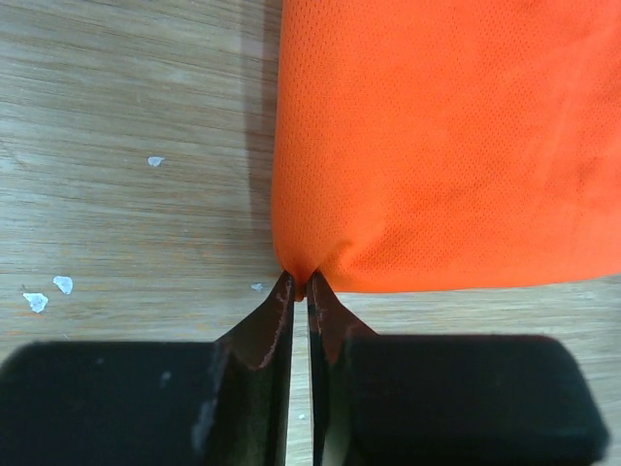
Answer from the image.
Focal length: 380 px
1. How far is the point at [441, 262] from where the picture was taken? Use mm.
162 mm.
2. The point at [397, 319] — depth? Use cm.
17.9 cm.
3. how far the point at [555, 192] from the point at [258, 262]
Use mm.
133 mm.
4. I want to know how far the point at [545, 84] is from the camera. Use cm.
14.8 cm.
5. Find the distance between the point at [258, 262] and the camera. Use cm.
14.6 cm.
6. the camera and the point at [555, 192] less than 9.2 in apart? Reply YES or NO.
YES.
